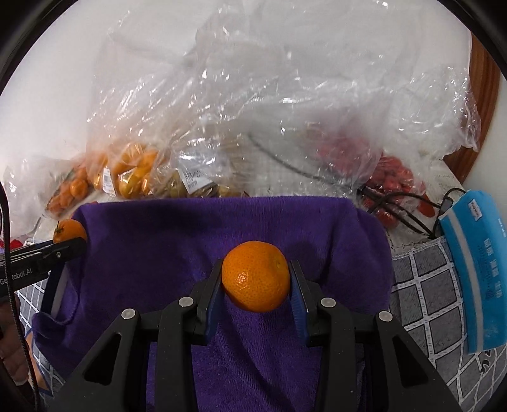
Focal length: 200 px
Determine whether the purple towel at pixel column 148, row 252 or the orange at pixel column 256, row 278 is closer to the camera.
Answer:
The orange.
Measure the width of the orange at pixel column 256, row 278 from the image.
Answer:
~3.6 centimeters.
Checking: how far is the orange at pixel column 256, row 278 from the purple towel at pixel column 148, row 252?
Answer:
~13.5 centimeters.
